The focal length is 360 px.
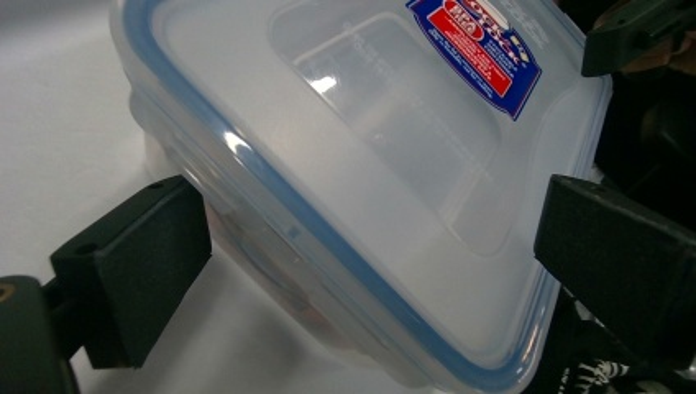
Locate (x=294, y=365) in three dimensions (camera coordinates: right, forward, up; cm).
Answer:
(-1.8, 12.2, -5.8)

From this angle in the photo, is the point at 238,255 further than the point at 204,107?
Yes

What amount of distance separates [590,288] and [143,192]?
0.10 meters

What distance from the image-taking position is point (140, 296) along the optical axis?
0.07 metres

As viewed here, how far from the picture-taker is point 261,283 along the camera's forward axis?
12.7 centimetres

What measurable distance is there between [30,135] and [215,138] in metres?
0.08

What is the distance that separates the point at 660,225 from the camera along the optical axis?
66 millimetres

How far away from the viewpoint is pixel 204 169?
3.14 inches

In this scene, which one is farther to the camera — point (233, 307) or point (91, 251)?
point (233, 307)

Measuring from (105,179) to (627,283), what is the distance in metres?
0.15

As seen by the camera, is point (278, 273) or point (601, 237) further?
point (278, 273)

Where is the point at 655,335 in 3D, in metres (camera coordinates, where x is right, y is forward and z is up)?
(0.057, 0.065, -0.026)

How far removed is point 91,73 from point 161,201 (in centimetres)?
9.0

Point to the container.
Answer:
(353,164)

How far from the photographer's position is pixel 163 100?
0.247ft

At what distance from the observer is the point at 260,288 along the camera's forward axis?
12.7 centimetres

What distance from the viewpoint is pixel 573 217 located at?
0.08 metres

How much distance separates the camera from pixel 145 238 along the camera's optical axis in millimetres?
67
